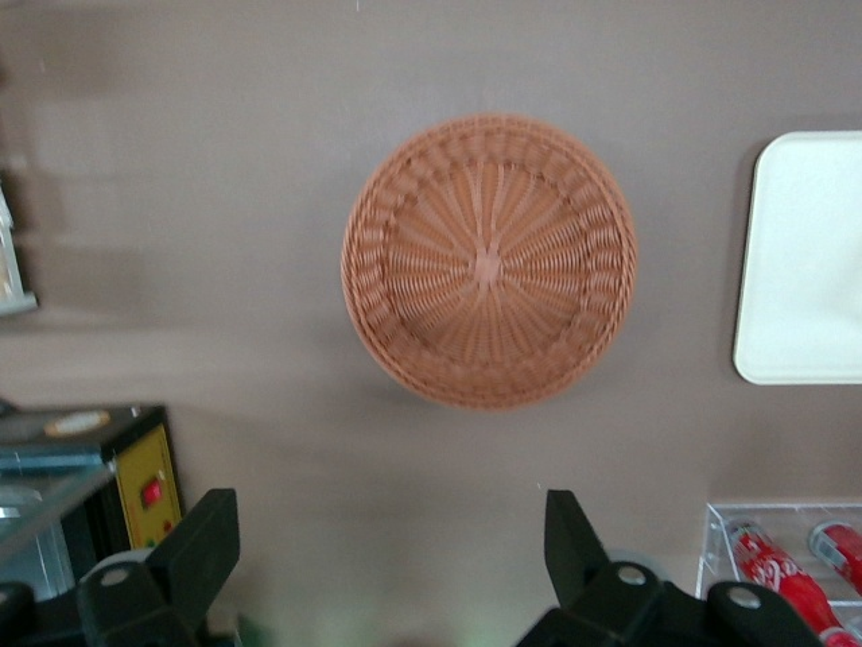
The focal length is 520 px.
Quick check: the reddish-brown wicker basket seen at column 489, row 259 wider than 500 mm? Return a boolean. False
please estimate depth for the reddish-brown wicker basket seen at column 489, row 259 About 22.1 in from the camera.
